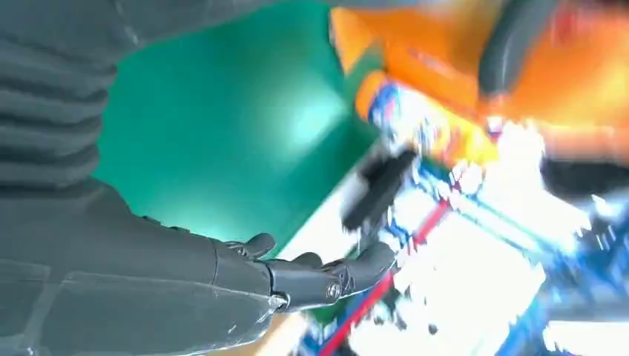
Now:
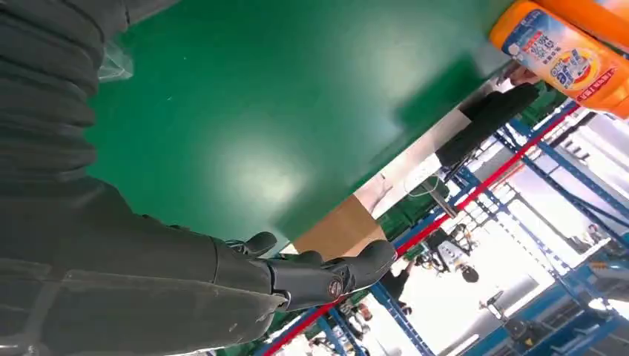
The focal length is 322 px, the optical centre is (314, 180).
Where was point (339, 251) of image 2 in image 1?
[253, 350]
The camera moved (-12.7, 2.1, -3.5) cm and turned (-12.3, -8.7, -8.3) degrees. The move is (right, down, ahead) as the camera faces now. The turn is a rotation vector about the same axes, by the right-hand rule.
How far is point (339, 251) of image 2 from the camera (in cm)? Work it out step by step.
Match in image 1: (253, 350)
Lens distortion: small
Without the rotation = (253, 350) rotated by (12.3, 8.7, 8.3) degrees = (289, 261)
Disparity in x = 289 - 339 = -50 px
Pixels from centre = 289 - 314 = -25 px
Depth = (focal length · move right - pixels from centre · move ahead) / disparity = (322 · (-12.7) - (-25) · (-3.5)) / (-50) = (-4089.4 - 87.5) / (-50) = -4176.9 / (-50) = 83.5 cm
